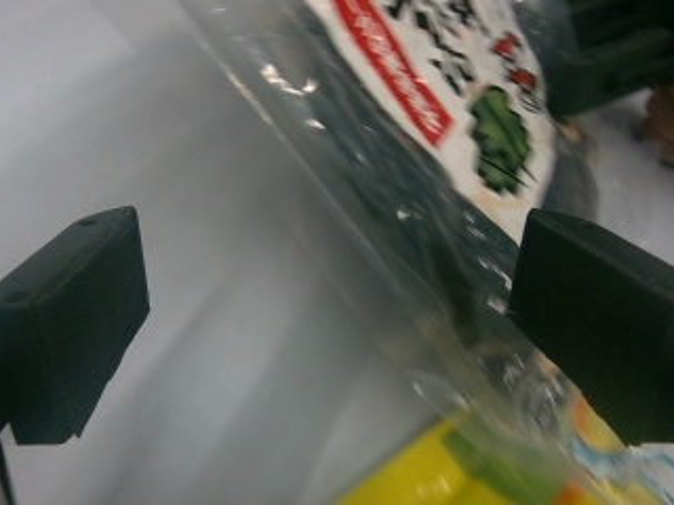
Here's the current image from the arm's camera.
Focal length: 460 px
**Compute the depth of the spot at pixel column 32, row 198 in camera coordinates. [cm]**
12.6 cm

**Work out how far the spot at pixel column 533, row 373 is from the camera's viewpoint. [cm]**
13.9 cm

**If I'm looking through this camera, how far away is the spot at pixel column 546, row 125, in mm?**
181 mm

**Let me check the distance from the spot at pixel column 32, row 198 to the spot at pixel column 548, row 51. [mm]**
192 mm

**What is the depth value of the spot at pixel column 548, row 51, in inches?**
7.3 in

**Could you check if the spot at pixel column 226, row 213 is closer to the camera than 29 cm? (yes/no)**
yes

